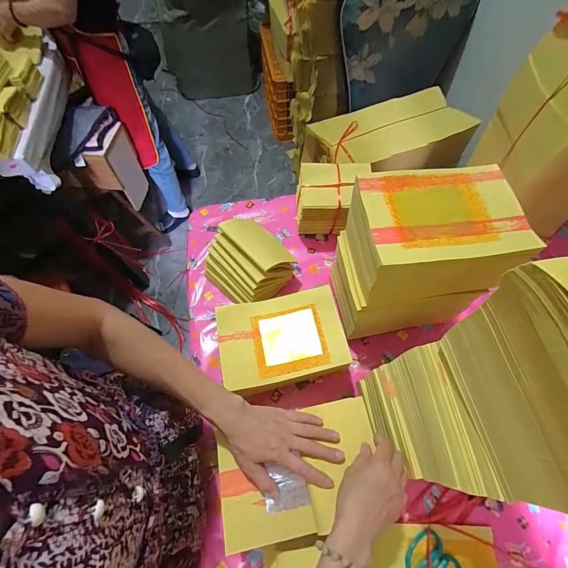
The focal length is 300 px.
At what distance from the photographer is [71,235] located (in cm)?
115.1

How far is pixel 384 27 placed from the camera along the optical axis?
0.906m

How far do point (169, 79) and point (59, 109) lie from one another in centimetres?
148.5

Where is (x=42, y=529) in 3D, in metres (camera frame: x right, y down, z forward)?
(-0.153, 0.156, 0.194)

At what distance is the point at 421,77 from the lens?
1.133 metres

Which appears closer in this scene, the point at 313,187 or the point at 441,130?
the point at 313,187

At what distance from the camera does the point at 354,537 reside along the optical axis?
0.322 meters

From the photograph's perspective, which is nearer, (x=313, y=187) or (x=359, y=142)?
(x=313, y=187)

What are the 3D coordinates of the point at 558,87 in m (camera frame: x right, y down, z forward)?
(0.484, -0.346, 0.518)

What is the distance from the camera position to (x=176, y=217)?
163.7cm

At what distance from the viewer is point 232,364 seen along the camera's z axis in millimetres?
535

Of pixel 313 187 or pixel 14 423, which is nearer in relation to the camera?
pixel 14 423

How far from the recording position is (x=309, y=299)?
580mm

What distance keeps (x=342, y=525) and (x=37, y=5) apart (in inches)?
58.36

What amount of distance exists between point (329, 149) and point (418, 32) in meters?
0.480

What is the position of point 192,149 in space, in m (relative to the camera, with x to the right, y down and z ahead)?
(-0.550, -0.812, 1.820)

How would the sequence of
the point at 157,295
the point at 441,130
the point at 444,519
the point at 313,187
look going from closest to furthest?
the point at 444,519 < the point at 313,187 < the point at 441,130 < the point at 157,295

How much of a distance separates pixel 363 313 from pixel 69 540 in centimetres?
46.5

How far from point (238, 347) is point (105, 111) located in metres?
1.081

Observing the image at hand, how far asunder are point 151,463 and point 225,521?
17.2 cm

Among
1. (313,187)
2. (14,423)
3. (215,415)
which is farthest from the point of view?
(313,187)

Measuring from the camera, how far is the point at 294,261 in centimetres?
64.0

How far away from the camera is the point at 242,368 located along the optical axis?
534 mm
